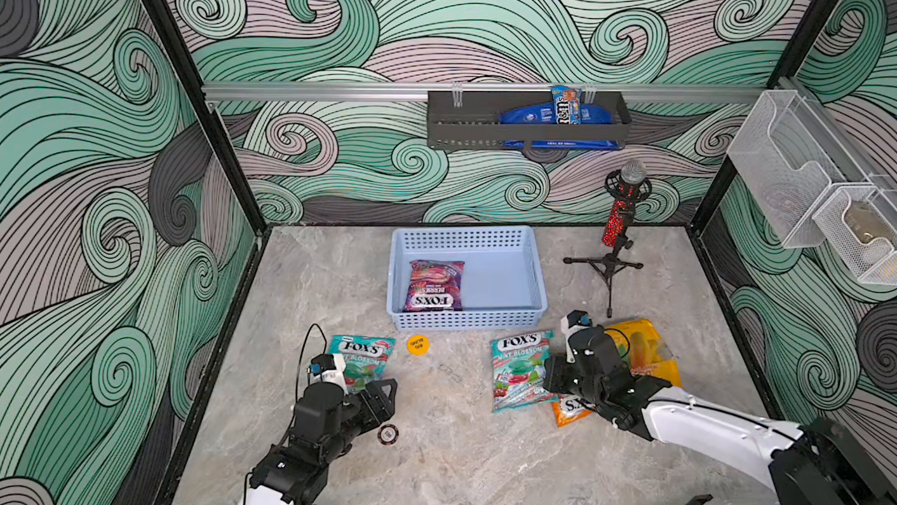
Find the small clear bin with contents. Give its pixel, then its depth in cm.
(859, 224), 68.9 cm
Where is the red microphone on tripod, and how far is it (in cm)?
(626, 187), 97.7 cm
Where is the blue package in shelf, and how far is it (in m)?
(537, 113), 0.949 m
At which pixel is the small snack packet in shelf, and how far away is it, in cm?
(567, 100), 92.4 cm
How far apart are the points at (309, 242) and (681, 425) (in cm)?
95.1
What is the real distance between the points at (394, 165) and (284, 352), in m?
0.508
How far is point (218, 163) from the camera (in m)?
1.085
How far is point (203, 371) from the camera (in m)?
1.013
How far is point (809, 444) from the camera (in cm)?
47.2
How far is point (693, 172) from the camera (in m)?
1.160
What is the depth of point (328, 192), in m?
1.192
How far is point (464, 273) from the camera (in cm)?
113.1
